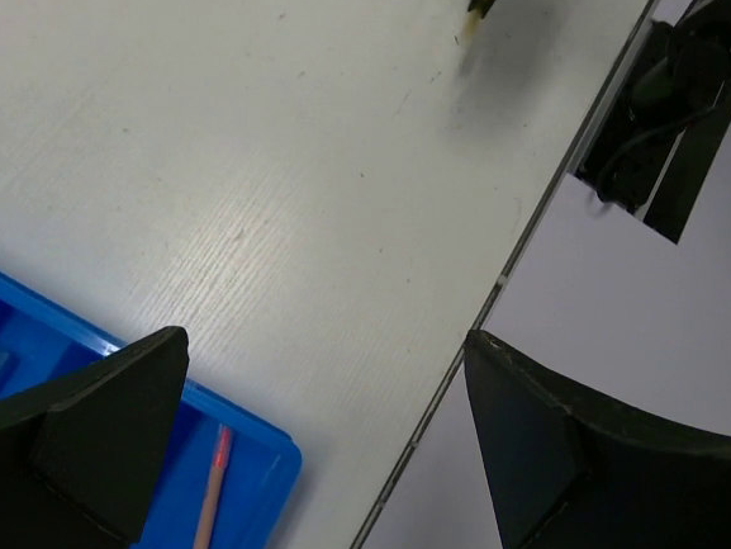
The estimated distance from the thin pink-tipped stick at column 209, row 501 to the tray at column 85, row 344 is 151 millimeters.
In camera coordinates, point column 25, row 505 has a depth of 73 millimeters.
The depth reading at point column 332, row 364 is 407 millimeters.
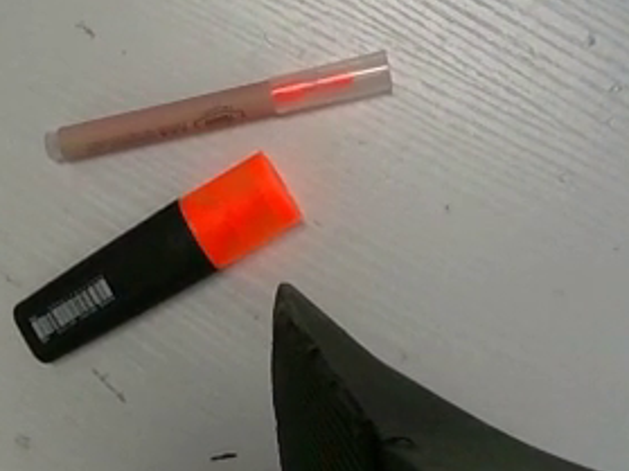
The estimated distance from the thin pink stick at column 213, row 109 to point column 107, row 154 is 43 millimeters.
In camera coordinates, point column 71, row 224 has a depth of 305 millimeters.
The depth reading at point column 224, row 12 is 297 millimeters.
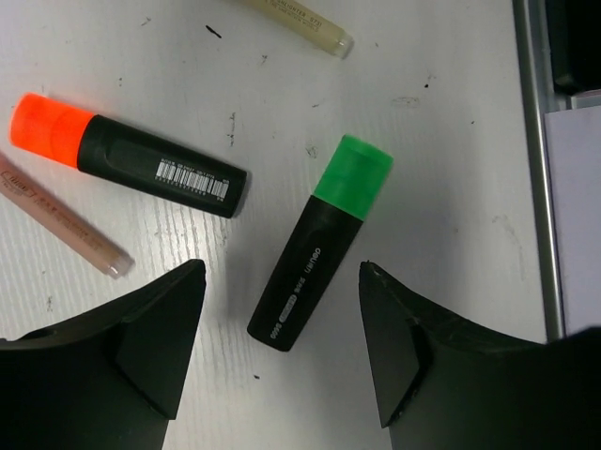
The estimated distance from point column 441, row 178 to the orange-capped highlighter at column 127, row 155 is 149 millimeters.
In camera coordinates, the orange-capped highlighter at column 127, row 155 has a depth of 164 millimeters.
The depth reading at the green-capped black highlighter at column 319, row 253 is 168 millimeters.
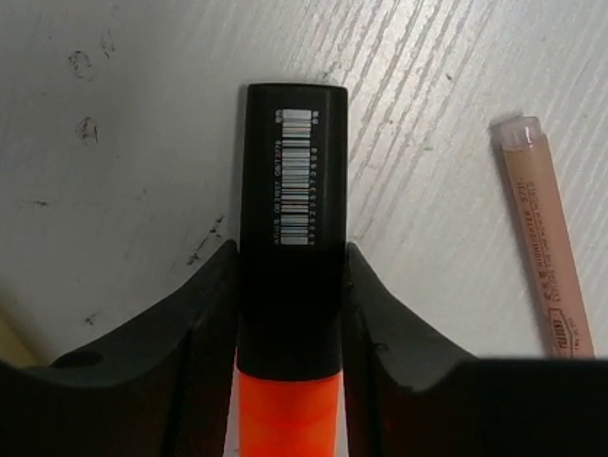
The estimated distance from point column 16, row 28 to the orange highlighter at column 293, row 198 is 75 millimeters.
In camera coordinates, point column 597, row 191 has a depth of 159 millimeters.
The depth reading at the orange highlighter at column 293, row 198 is 135 millimeters.
